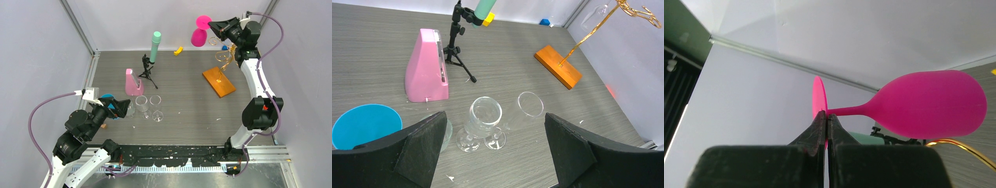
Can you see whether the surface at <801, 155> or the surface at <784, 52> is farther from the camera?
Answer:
surface at <784, 52>
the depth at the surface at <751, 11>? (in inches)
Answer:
21.7
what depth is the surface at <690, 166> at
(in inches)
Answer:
30.2
